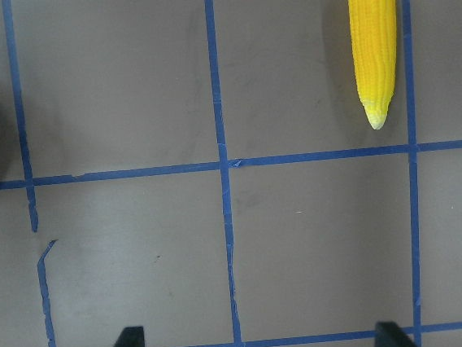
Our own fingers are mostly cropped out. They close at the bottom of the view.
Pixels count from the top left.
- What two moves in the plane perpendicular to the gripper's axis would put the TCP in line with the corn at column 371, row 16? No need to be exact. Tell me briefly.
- It's 14cm right and 23cm up.
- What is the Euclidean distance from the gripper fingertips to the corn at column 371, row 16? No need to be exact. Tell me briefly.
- Estimated at 38cm.
